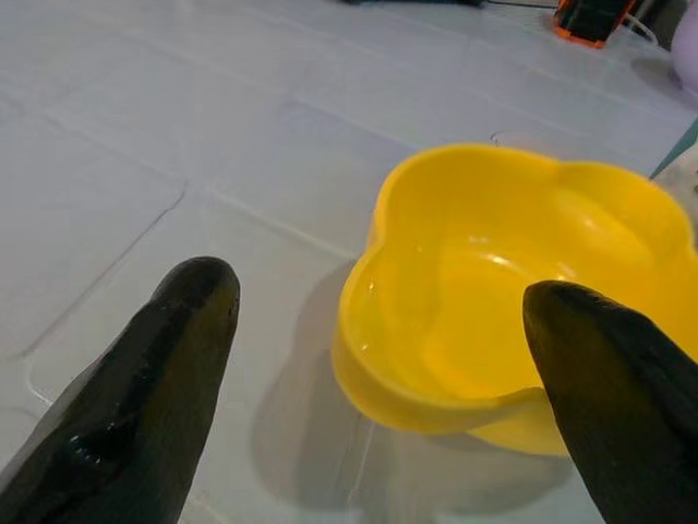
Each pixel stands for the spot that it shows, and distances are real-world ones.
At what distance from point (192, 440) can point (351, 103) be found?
0.260m

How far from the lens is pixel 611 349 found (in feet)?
0.237

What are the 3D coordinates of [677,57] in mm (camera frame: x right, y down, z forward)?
(314, -197, 430)

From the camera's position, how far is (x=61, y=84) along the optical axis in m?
0.254

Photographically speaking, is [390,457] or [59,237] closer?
[390,457]

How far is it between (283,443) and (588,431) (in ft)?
0.295

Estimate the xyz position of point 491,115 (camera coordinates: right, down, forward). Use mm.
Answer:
(99, -105, 320)

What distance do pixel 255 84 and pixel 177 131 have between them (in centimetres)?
7.5

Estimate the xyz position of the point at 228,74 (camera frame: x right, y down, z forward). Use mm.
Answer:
(-83, -123, 294)

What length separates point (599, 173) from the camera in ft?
0.562

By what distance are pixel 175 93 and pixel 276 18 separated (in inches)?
6.20

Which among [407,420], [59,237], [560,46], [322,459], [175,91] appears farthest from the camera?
[560,46]

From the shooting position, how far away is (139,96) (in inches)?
10.14

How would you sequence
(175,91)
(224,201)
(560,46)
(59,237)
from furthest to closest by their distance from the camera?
(560,46) → (175,91) → (224,201) → (59,237)

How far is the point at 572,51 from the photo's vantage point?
1.507ft

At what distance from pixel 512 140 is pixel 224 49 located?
214mm

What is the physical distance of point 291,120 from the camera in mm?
267

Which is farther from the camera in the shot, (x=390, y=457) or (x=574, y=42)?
(x=574, y=42)

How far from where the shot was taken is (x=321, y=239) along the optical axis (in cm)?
20.1

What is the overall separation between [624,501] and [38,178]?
237mm

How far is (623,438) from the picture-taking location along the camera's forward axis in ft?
0.223

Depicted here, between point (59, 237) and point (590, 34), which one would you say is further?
point (590, 34)

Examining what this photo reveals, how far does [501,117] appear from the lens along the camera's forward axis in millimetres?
320
